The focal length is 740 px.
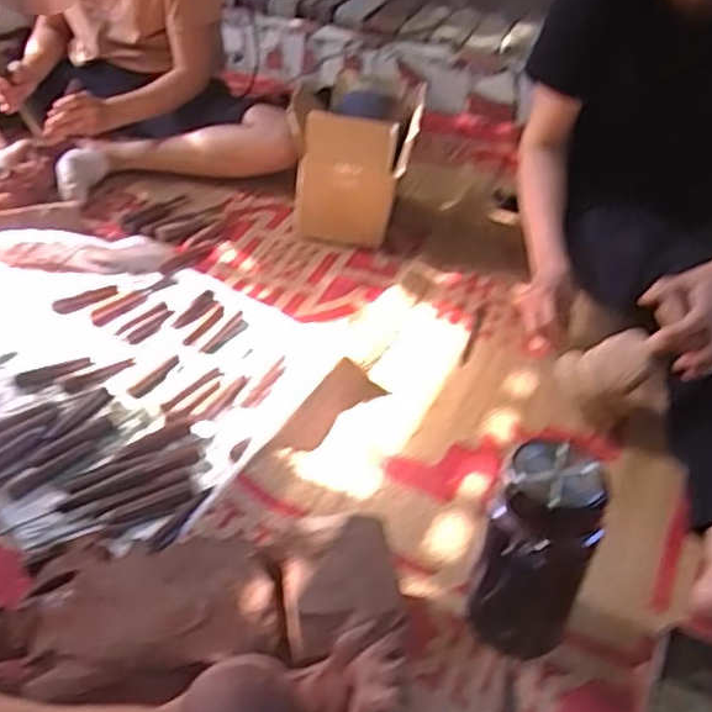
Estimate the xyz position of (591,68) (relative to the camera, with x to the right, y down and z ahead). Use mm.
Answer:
(344, -424, 1108)

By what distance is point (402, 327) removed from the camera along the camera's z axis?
1123mm

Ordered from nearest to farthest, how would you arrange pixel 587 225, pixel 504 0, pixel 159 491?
pixel 159 491 → pixel 587 225 → pixel 504 0

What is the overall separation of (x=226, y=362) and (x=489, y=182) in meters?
0.78

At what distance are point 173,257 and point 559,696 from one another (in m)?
0.86

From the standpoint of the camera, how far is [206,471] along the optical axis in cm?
87.4

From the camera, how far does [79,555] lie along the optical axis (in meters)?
0.69

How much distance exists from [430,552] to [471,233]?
2.384 feet

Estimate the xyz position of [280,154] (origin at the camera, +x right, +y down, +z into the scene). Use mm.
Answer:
(-144, -382, 1390)

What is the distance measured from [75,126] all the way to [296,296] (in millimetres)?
569

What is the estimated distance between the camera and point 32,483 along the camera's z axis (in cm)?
84.2

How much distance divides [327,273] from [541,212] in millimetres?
371

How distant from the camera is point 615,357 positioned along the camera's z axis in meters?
0.92

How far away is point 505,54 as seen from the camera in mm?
1753

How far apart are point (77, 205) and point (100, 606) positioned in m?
0.88

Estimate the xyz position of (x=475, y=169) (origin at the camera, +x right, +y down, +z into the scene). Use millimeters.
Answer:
(251, -397, 1587)

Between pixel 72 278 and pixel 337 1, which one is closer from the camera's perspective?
pixel 72 278

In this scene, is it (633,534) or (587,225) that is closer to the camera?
(633,534)

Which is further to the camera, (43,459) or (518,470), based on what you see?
(43,459)

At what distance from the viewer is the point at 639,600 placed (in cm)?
80.7

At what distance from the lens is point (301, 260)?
50.25 inches

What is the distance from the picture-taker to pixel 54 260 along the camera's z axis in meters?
1.16

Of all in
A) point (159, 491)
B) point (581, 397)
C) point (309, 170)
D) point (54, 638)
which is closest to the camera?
point (54, 638)
